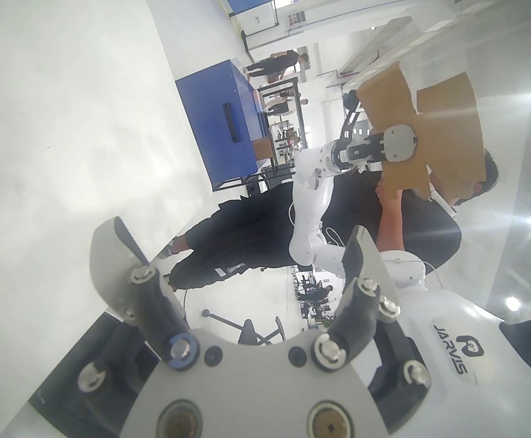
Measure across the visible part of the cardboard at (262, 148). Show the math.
Physical size: about 9.5 cm
Opposite edges: (260, 138), (265, 159)
Apparent size = sqrt((265 - 260)^2 + (159 - 138)^2) = 22 px
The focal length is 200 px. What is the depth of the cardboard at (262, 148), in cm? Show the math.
Depth = focal length * physical size / apparent size = 200 * 9.5 / 22 = 86.4 cm
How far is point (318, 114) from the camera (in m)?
6.37
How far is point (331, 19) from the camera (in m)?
4.23
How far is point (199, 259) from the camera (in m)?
1.04
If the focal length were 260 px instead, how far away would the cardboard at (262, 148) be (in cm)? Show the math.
Depth = focal length * physical size / apparent size = 260 * 9.5 / 22 = 112.3 cm
